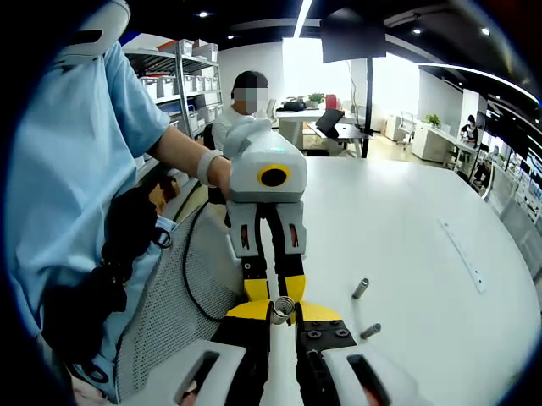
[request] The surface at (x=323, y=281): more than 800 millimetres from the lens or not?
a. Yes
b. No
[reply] b.
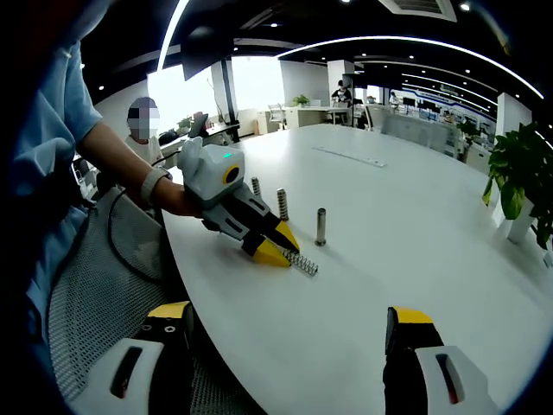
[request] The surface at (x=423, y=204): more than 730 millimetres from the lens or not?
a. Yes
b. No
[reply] b.
